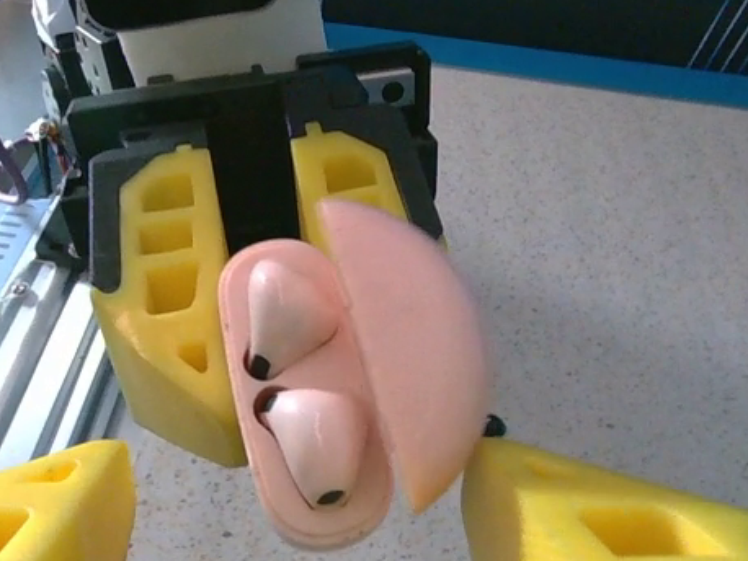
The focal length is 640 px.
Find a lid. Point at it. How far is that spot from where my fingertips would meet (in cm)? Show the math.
Where the fingertips would meet: at (296, 472), depth ≈ 9.3 cm
Lid: at (409, 359), depth ≈ 8.6 cm
Forward = object depth − fingertip depth = 8.6 − 9.3 = -0.7 cm
Right of the fingertips ≈ 1.5 cm
Down from the fingertips ≈ -1.8 cm
Total distance = √(forward² + right² + down²) = √((-0.7)² + 1.5² + (-1.8)²) = 2.4 cm
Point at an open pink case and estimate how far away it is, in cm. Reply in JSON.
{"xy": [324, 519], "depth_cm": 9.0}
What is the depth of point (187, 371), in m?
0.11
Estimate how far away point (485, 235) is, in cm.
52.5
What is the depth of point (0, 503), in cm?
7.1
